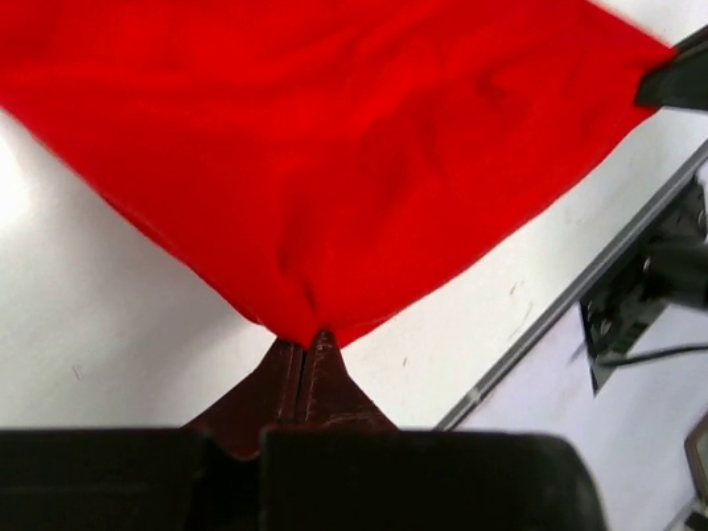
**Is the cloth located at x=313, y=120 further back in the scene than the point at x=536, y=229? (Y/N)**
N.

**Checking: how far is the point at x=609, y=255 from my camera right now, in centimetres? Round it.**
47 centimeters.

**is the point at x=688, y=94 further away than 50 centimeters from cam
(Y/N)**
N.

**For the log: distance between the cloth located at x=313, y=120 and the point at x=155, y=177, in centimetres? Round it.**
8 centimeters.

**What's the distance from my viewpoint to the point at x=64, y=366, in centimetres? Round it.**
23 centimeters.

**Determine whether the point at x=155, y=177 is located at a distance greater than 11 centimeters from the camera. (Y/N)**
Y.

